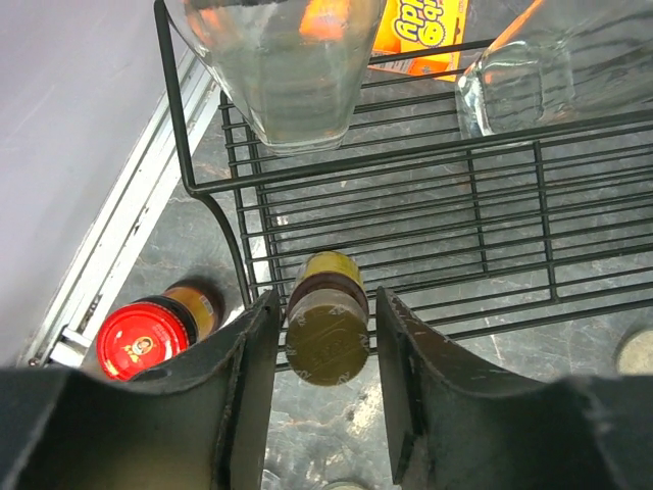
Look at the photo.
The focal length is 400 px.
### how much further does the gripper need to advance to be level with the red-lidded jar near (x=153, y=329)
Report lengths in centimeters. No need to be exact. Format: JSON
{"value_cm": 6}

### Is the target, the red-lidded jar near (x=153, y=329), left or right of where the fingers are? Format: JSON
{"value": "left"}

